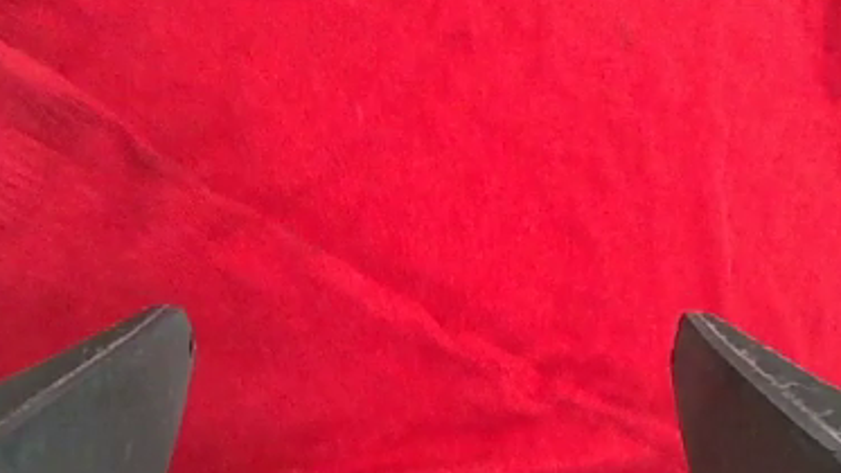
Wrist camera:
aim check on the red cloth at (x=388, y=25), tolerance 2.1 cm
Options: Yes | No
Answer: No
what's the forward distance to the red cloth at (x=388, y=25) from the fingertips along the approach axis
Options: 2.5 cm | 1.1 cm | 5.4 cm | 11.8 cm
Answer: 11.8 cm
